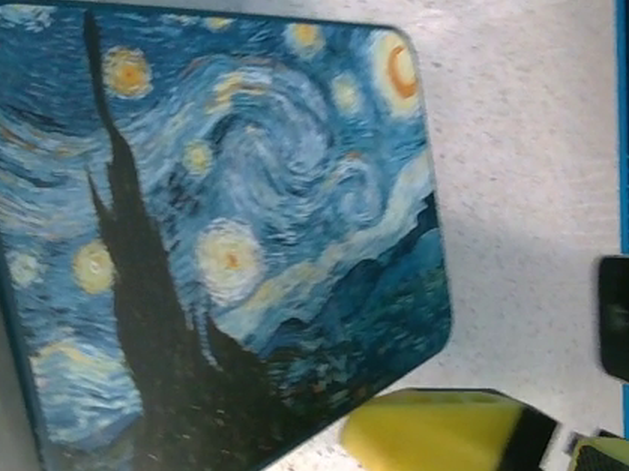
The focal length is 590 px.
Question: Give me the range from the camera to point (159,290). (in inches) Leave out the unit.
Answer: 5.6

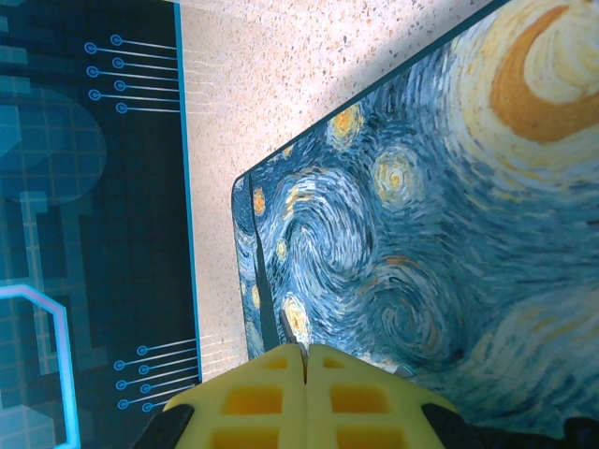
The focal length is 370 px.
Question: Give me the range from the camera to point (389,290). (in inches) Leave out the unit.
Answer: 3.6

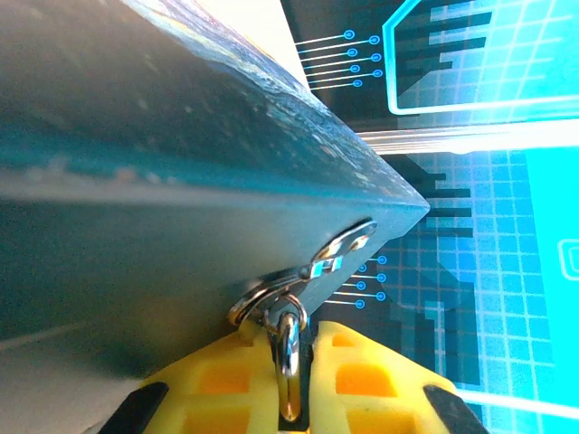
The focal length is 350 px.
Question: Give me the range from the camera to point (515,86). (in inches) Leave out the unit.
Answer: 24.8

